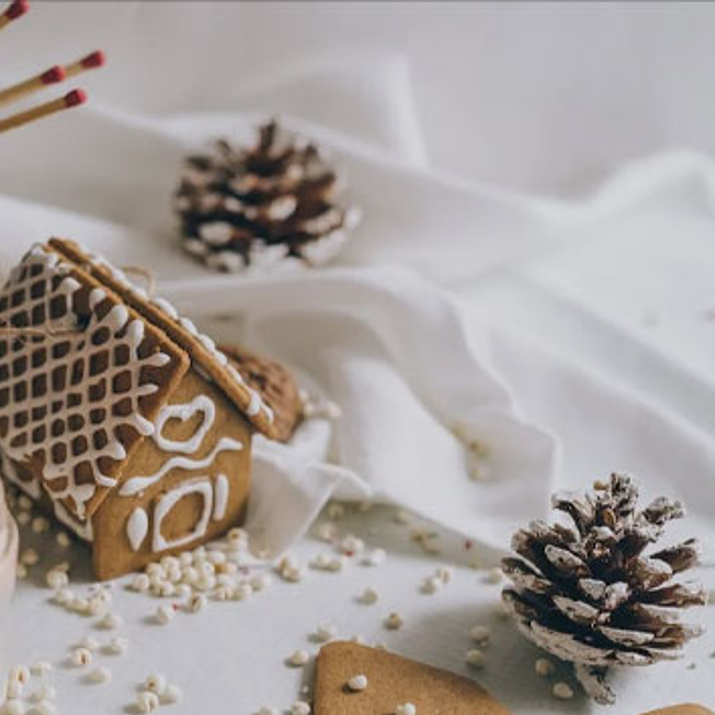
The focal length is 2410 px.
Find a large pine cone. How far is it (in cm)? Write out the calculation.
Location: (602, 584)
Endpoints: (596, 483), (612, 699)
Size in the image = sqrt((612 - 596)**2 + (699 - 483)**2) = 217 px
Physical size ~ 5.8 cm
Depth = focal length * physical size / size in the image = 2410 * 5.8 / 217 = 64.4 cm
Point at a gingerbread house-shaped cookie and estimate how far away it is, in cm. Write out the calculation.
Location: (112, 410)
Endpoints: (7, 284), (217, 531)
Size in the image = sqrt((217 - 7)**2 + (531 - 284)**2) = 324 px
Physical size ~ 9.1 cm
Depth = focal length * physical size / size in the image = 2410 * 9.1 / 324 = 67.7 cm
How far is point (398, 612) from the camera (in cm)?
68.4
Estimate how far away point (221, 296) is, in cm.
77.7
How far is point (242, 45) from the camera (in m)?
0.85
